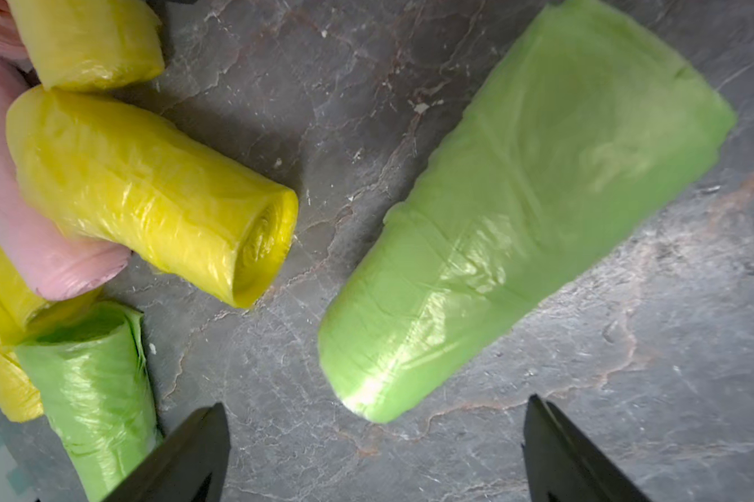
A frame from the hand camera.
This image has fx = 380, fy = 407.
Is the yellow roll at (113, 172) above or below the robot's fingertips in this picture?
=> In the picture, the yellow roll at (113, 172) is above the robot's fingertips.
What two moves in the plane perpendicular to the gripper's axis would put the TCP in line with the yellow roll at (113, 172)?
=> It's 4.3in to the left and 1.3in up.
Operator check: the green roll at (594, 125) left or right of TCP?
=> Right, that's it.
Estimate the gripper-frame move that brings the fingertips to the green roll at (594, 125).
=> Go 2.1in to the right, 2.6in up and 1.2in forward.
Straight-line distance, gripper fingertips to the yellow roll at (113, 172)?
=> That's about 5.7in.
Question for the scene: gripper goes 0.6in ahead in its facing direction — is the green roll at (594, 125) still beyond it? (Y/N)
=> Y
